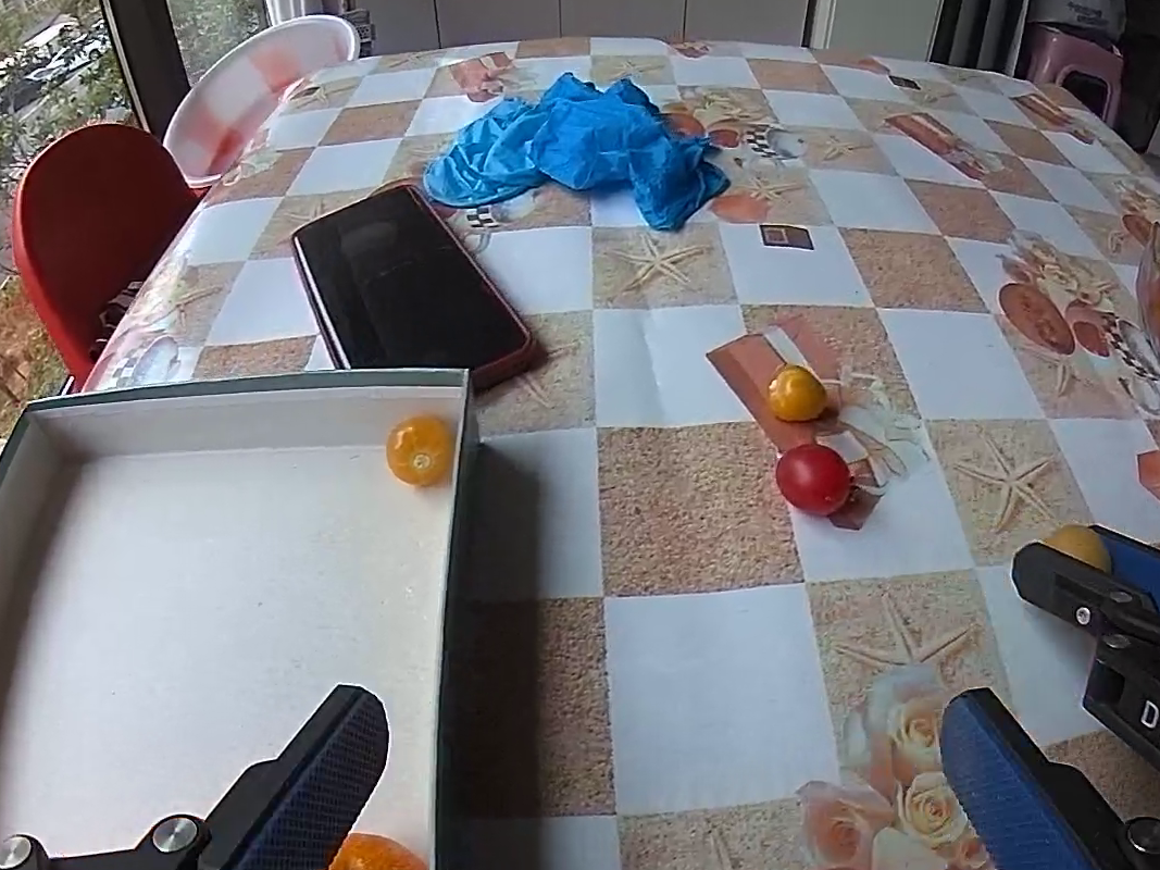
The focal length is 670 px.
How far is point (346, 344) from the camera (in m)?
0.250
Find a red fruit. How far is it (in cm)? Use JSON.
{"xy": [815, 484], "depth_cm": 21.0}
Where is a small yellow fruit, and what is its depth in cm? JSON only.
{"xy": [797, 396], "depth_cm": 23.3}
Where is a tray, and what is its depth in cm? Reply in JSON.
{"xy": [181, 562], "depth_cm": 19.3}
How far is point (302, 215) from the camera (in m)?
0.318
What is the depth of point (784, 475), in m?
0.214
